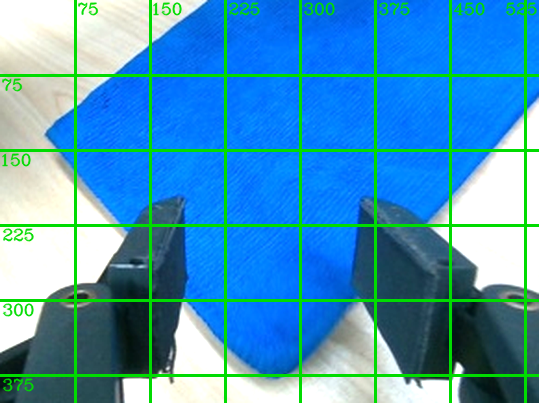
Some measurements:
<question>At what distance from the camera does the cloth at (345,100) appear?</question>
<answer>Close to 17.2 cm.</answer>
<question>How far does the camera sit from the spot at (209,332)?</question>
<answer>About 13.9 cm.</answer>
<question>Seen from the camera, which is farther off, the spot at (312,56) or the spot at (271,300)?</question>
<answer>That would be the spot at (312,56).</answer>
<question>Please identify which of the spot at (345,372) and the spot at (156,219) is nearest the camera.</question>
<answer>The spot at (156,219), I think.</answer>
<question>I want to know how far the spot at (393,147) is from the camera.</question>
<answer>15.9 cm or so.</answer>
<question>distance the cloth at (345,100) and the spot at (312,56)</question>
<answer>That's roughly 3.2 cm.</answer>
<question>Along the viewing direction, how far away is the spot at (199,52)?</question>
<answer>It's about 20.0 cm away.</answer>
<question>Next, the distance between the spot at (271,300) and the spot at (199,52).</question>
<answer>Estimated: 13.1 cm.</answer>
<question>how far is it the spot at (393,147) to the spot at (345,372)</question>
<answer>About 8.4 cm apart.</answer>
